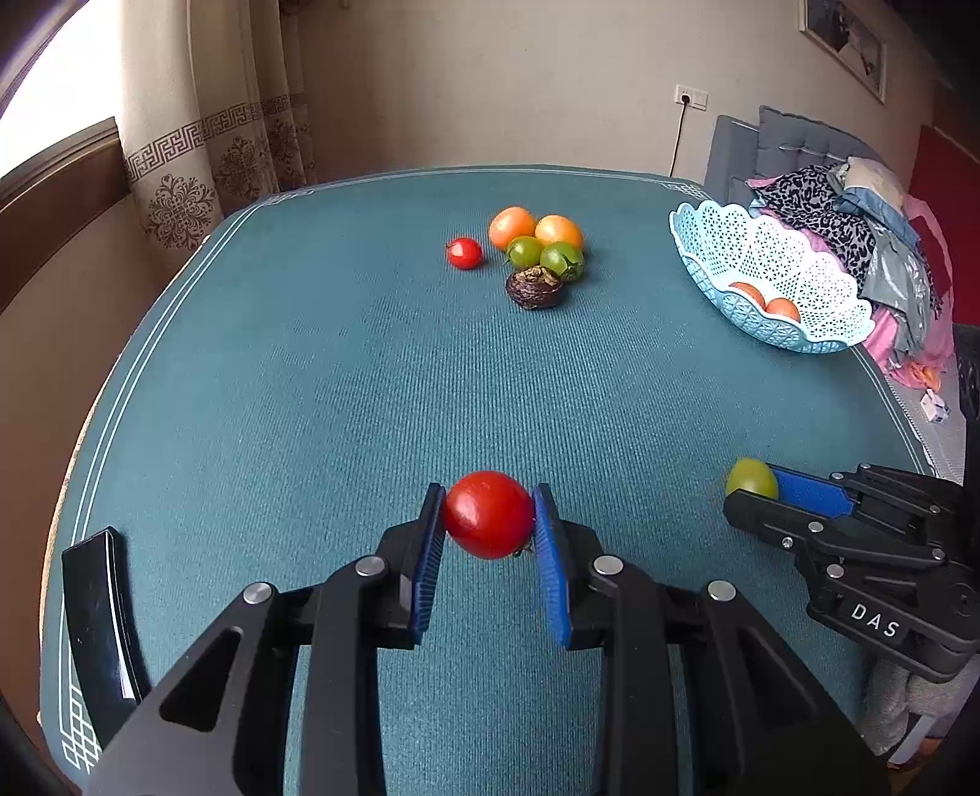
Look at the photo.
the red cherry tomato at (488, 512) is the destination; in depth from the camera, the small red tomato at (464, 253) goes closer
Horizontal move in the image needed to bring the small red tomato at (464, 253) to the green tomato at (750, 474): right.
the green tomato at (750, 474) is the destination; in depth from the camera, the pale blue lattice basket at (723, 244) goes closer
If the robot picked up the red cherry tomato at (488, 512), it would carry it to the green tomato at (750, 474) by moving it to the right in the frame.
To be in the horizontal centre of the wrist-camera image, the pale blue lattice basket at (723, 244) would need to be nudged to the left.
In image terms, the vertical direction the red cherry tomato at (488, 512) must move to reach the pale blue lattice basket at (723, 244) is up.
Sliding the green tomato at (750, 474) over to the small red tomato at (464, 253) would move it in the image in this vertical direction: up.
